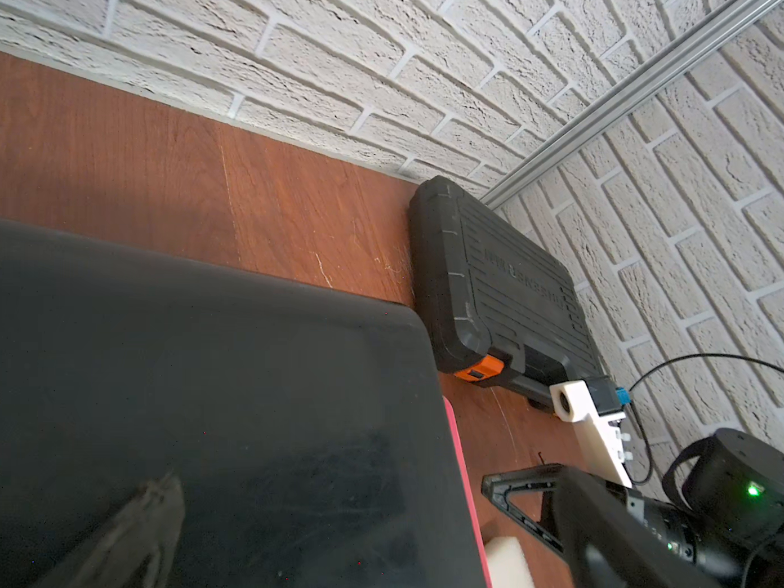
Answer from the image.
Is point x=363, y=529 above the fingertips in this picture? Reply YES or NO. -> NO.
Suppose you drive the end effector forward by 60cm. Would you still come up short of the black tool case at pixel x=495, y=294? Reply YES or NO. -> NO.
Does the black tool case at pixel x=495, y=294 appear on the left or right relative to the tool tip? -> right
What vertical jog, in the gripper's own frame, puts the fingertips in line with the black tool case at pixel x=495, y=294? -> Down 16.6cm.
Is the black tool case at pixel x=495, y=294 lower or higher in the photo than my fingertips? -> Higher.
